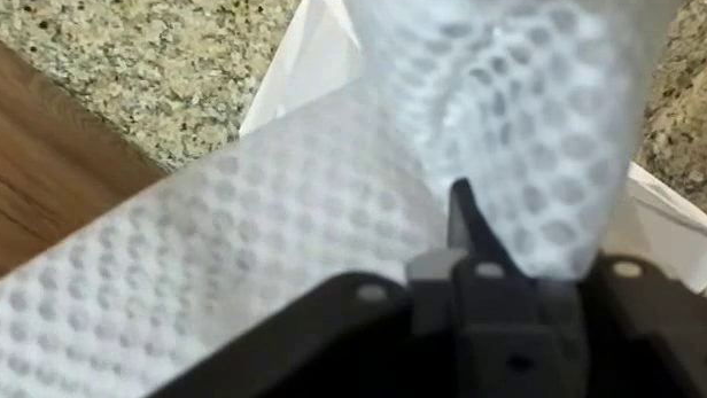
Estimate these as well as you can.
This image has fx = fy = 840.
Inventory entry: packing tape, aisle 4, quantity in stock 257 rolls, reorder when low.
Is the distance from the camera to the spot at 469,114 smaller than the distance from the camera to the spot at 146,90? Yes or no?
Yes
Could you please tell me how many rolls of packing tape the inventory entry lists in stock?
257 rolls
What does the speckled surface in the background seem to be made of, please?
It seems to be made of granite or a similar speckled stone.
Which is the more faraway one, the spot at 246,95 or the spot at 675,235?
The spot at 246,95
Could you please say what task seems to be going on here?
Handling bubble wrap, perhaps for packing or unpacking
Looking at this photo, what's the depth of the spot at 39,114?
Approx. 150.6 cm
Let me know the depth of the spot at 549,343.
Approx. 10.3 cm
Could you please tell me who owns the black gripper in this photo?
I'm sorry, but the photo doesn't show who owns the gripper.
